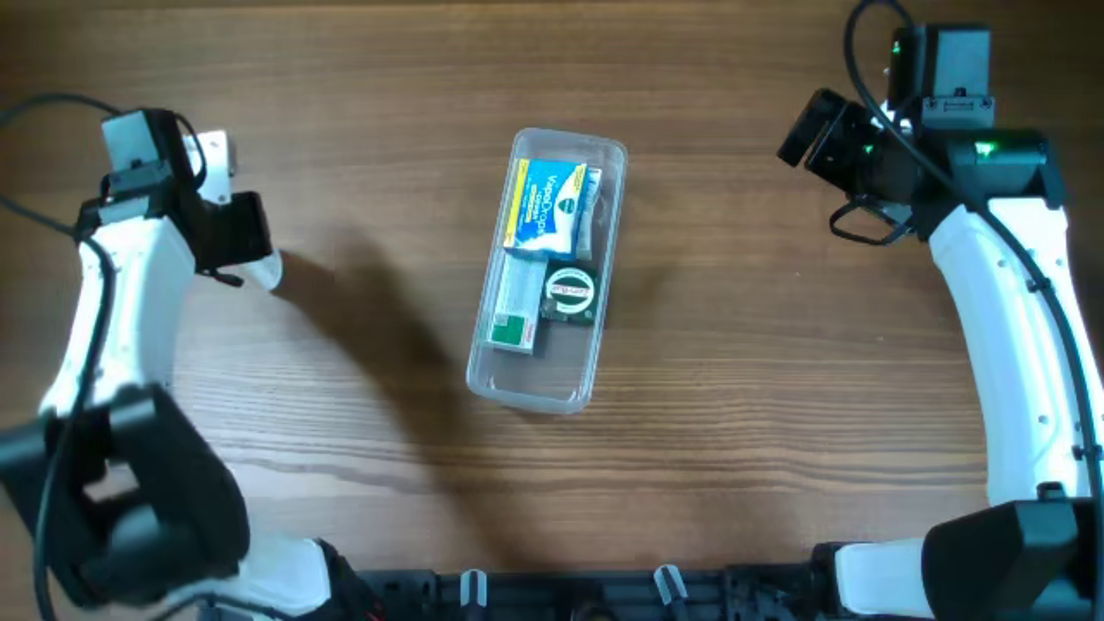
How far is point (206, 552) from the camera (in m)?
0.46
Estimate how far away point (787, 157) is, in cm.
68.5
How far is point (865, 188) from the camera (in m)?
0.63
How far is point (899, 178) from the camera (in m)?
0.52
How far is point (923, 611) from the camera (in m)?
0.54
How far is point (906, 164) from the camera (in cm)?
50.8
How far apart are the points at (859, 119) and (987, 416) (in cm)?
29.2
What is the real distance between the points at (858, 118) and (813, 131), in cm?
3.8
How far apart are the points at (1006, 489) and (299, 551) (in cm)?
52.0
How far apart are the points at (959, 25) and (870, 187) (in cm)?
13.6
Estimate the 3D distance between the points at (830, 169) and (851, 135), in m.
0.03
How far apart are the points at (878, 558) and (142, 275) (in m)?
0.57
